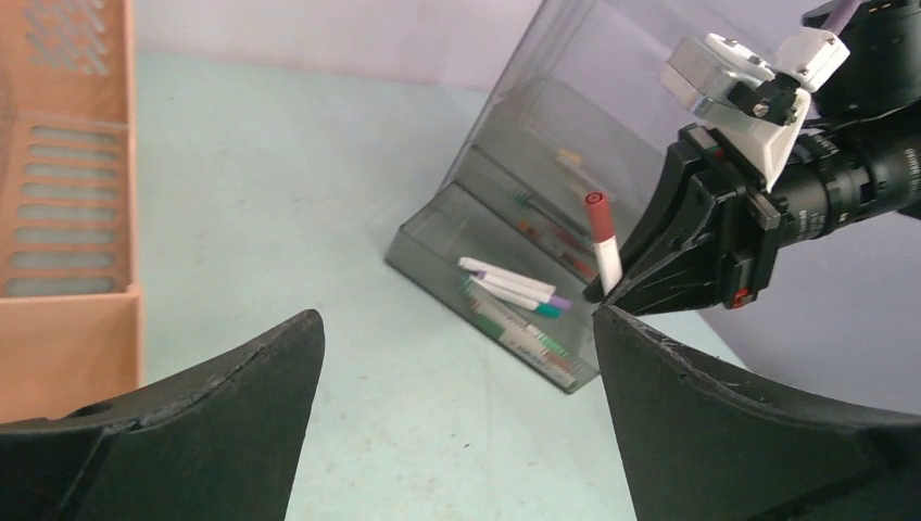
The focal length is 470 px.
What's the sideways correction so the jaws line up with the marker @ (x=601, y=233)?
81 millimeters to the right.
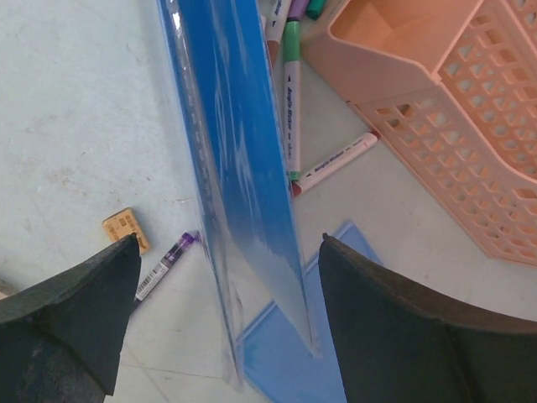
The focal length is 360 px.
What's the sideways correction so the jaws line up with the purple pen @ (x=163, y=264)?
49 millimeters to the left.
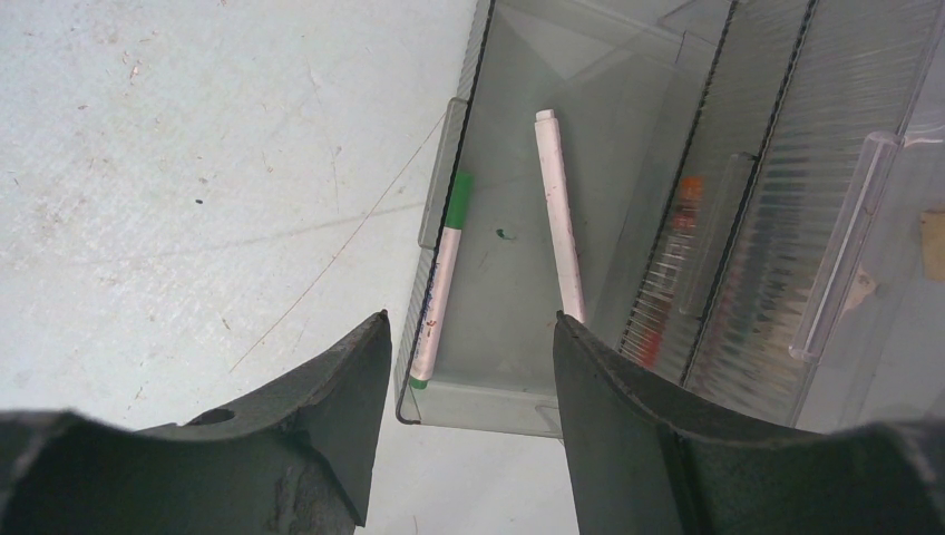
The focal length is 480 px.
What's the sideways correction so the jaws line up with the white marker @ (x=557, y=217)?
48 millimeters to the right.
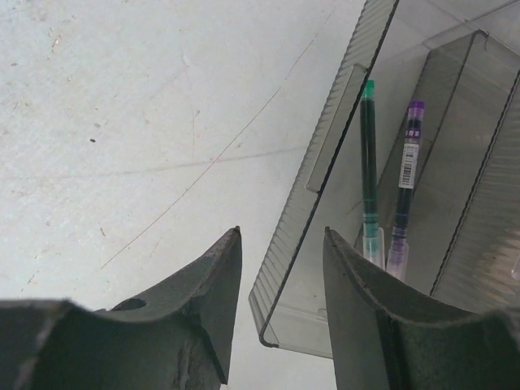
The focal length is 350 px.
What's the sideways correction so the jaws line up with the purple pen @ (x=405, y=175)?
83 millimeters to the right.
